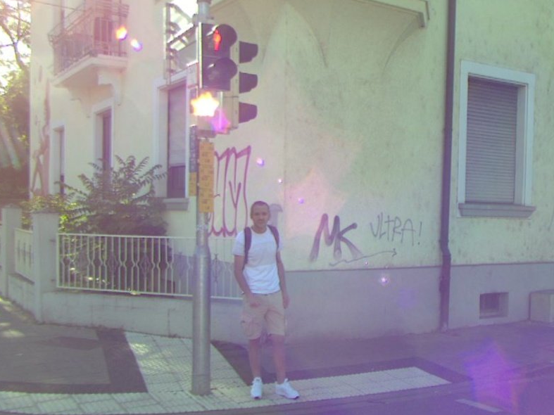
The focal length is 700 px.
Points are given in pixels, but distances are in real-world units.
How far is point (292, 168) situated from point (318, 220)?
2.22 feet

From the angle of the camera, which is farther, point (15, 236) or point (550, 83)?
point (15, 236)

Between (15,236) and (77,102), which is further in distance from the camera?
(77,102)

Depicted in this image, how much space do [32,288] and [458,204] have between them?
6.13 m

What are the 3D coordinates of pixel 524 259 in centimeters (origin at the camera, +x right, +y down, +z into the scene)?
(368, 75, 1007)

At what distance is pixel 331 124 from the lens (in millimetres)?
8407

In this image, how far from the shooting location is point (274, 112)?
8.35 meters

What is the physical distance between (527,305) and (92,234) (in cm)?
629

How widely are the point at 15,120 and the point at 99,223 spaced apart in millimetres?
13625

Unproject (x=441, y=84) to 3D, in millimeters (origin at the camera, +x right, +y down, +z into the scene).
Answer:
(2209, -1592, 9245)

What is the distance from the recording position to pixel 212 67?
600cm

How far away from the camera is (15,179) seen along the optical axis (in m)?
26.4

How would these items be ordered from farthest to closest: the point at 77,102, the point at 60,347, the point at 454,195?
1. the point at 77,102
2. the point at 454,195
3. the point at 60,347

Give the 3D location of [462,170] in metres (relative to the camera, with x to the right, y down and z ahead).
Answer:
(2.57, -0.49, 9.47)

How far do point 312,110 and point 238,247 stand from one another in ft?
8.59

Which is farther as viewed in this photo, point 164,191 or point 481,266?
point 164,191

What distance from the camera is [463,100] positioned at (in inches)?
372

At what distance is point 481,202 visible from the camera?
9.53 metres

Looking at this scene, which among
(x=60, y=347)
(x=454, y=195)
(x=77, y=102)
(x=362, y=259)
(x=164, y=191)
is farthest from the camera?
(x=77, y=102)

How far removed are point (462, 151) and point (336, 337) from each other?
3116mm

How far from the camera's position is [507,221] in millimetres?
9965

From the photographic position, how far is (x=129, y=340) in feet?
27.1

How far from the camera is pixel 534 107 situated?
10.1 meters
